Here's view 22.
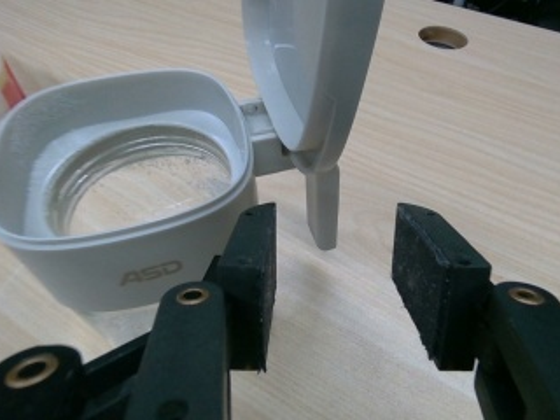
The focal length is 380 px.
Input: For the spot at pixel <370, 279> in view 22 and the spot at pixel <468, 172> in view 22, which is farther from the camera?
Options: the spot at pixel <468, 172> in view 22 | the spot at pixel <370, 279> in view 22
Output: the spot at pixel <468, 172> in view 22
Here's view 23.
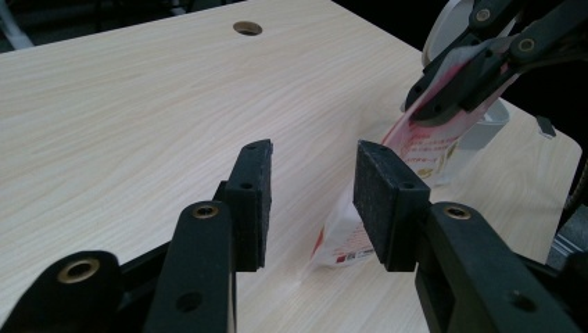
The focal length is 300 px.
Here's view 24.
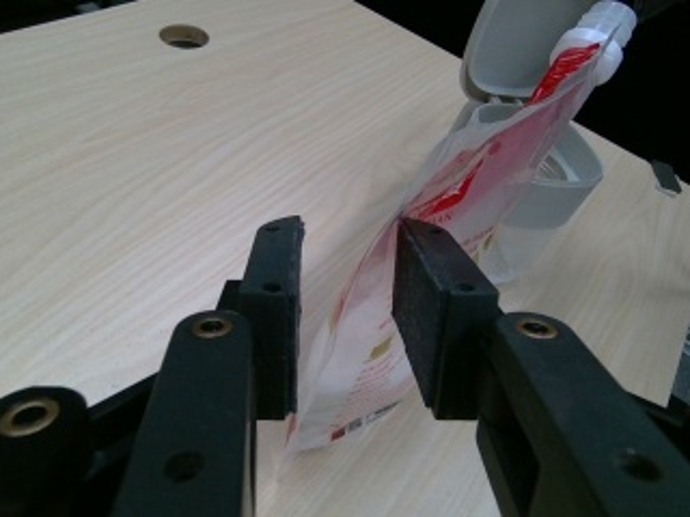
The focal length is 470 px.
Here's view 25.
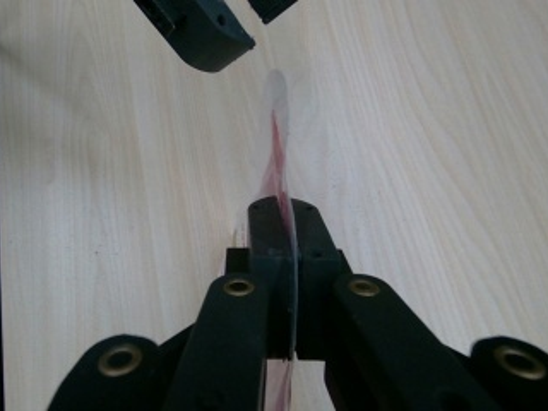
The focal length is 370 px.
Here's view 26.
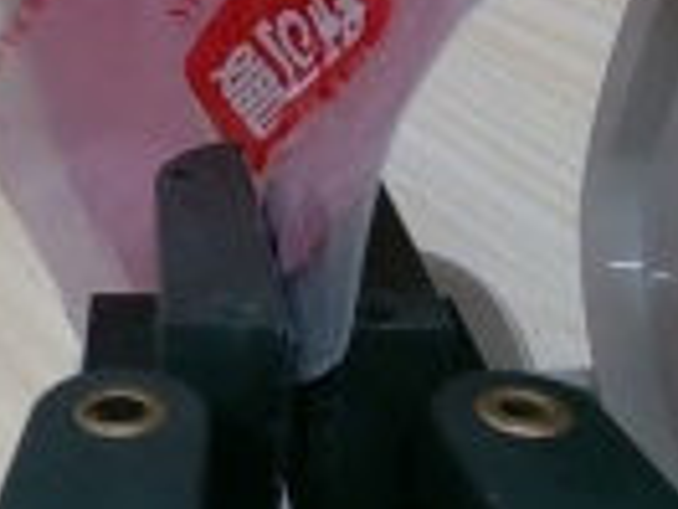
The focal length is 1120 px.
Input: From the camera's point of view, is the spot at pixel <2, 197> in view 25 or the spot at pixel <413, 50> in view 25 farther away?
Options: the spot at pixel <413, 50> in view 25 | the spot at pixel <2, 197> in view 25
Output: the spot at pixel <413, 50> in view 25
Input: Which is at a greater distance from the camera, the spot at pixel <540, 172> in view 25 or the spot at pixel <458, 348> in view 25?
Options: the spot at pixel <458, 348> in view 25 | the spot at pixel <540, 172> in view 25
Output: the spot at pixel <540, 172> in view 25
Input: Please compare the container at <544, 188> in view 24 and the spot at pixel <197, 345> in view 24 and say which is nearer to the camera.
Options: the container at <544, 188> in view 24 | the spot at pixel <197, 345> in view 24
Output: the spot at pixel <197, 345> in view 24
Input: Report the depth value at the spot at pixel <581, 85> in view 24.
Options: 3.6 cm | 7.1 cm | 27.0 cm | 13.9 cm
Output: 13.9 cm
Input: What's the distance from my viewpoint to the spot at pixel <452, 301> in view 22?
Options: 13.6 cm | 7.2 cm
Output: 7.2 cm
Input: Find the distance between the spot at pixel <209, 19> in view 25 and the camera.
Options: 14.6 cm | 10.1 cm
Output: 10.1 cm
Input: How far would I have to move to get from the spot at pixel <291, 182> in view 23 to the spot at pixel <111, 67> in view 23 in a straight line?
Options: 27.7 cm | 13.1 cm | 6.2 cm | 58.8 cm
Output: 27.7 cm
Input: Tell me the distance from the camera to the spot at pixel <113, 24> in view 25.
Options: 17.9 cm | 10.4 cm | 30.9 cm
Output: 30.9 cm
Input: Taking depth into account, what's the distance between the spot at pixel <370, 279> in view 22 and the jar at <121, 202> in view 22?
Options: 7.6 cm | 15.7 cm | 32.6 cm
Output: 15.7 cm
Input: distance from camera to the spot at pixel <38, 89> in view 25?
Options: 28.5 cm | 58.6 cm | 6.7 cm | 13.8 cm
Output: 28.5 cm
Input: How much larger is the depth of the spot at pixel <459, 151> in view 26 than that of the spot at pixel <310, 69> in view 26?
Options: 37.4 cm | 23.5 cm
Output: 23.5 cm
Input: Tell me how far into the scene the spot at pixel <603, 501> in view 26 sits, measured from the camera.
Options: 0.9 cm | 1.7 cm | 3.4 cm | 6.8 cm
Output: 6.8 cm
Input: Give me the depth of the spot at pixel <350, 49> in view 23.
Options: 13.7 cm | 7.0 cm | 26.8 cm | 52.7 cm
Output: 52.7 cm
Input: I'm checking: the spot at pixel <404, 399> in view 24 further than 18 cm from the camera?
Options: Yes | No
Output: Yes
